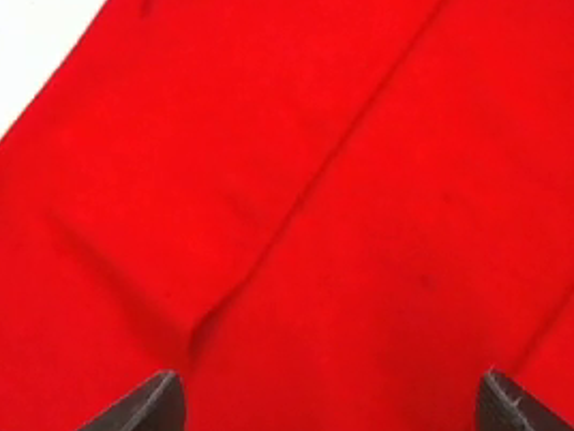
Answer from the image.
Find out if point 324,65 is farther than 20 centimeters from the camera
Write 1 for yes and 0 for no.
1
I want to know how far point 444,31 is from the camera. I need it in cm.
approx. 26.2 centimeters
Point 448,26 is how far from the camera in cm?
approx. 26.2 centimeters
Tell me the distance from the viewpoint to point 16,389. I need it in cm.
approx. 27.3 centimeters
How far from the camera would you say point 365,116 is in cm?
approx. 26.4 centimeters
